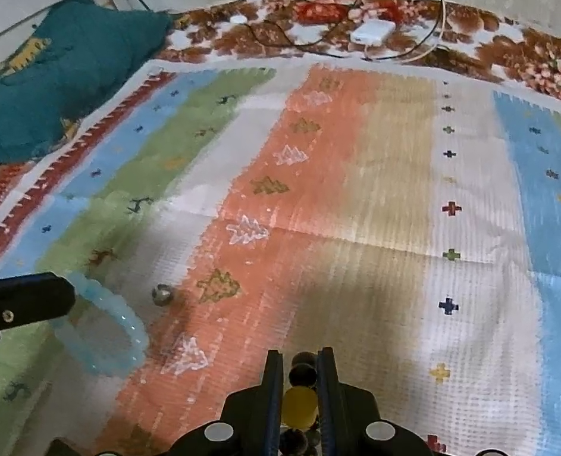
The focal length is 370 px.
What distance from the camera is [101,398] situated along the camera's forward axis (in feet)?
0.792

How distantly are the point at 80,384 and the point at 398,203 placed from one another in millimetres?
342

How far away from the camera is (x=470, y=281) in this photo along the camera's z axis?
279 millimetres

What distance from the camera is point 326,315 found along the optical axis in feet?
0.914

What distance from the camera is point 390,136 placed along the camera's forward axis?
452 millimetres

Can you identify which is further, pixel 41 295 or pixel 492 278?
pixel 492 278

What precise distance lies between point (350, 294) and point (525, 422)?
17.3 centimetres

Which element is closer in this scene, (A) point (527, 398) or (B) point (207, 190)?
(A) point (527, 398)

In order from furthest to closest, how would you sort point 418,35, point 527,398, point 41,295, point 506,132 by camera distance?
1. point 418,35
2. point 506,132
3. point 527,398
4. point 41,295

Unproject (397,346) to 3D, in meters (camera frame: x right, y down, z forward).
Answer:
(0.087, 0.087, 0.252)

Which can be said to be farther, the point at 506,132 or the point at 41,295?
the point at 506,132

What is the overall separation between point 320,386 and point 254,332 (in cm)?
18.2

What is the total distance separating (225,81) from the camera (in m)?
0.638

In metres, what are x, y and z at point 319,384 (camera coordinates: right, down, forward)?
(0.011, 0.047, 0.103)

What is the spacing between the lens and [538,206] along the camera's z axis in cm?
33.4

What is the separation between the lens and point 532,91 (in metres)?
0.539

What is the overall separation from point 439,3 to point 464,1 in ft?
0.230

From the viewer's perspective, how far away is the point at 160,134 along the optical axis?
0.527 metres

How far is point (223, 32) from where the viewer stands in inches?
32.30

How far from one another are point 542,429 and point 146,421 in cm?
28.9

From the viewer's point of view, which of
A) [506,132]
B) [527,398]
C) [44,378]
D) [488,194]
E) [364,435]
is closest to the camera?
[364,435]

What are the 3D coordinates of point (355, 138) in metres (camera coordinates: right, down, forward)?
(0.094, -0.116, 0.454)

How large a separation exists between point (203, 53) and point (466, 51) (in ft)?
1.872
